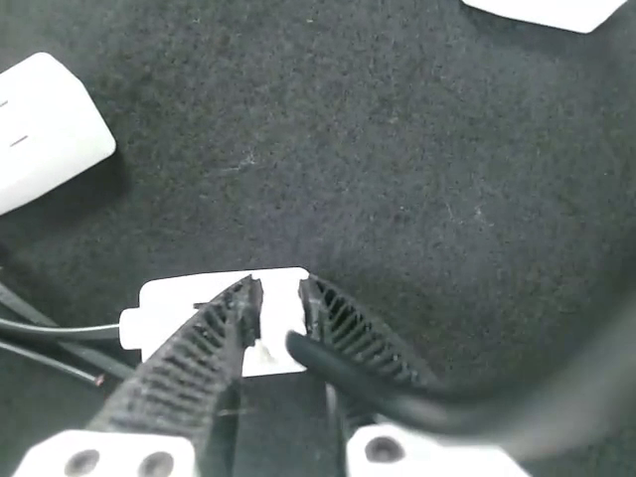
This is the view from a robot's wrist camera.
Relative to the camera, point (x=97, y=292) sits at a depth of 14.3 cm.
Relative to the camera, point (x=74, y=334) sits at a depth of 14.1 cm.
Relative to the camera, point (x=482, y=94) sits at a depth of 15.0 cm.
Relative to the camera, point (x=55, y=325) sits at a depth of 14.2 cm.
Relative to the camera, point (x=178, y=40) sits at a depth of 14.8 cm.
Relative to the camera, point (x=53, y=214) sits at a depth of 14.4 cm.
